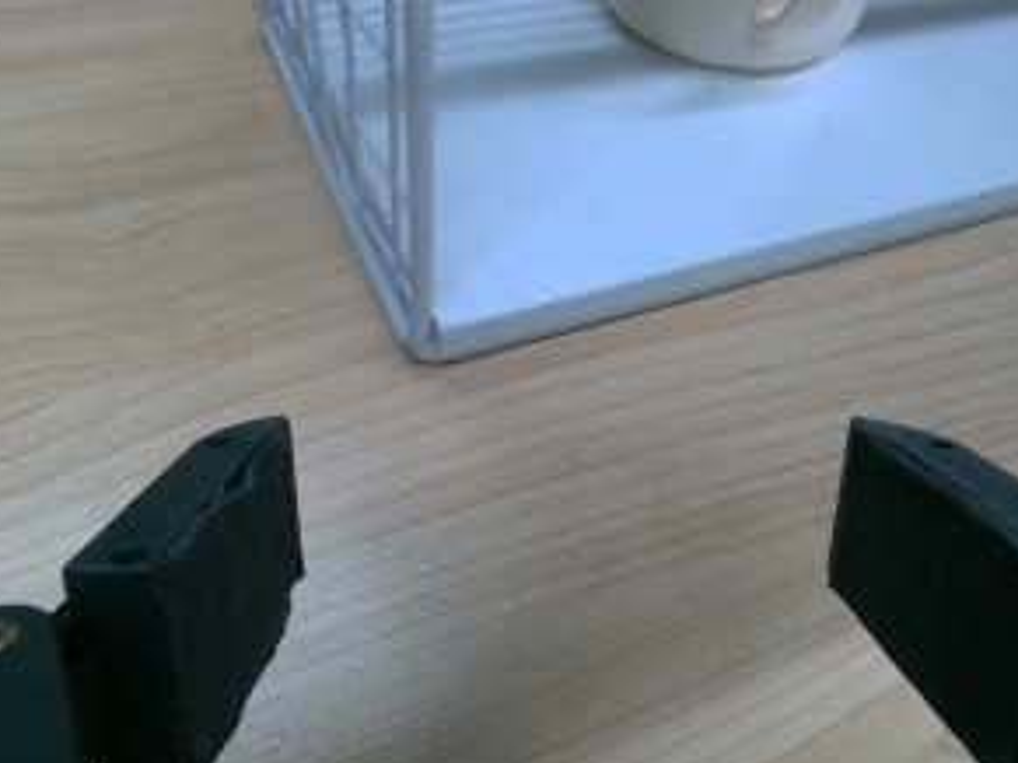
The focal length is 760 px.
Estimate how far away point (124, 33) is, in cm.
25.0
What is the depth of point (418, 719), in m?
0.13
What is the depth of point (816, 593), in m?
0.15
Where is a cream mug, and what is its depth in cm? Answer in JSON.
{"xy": [764, 43], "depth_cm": 21.8}
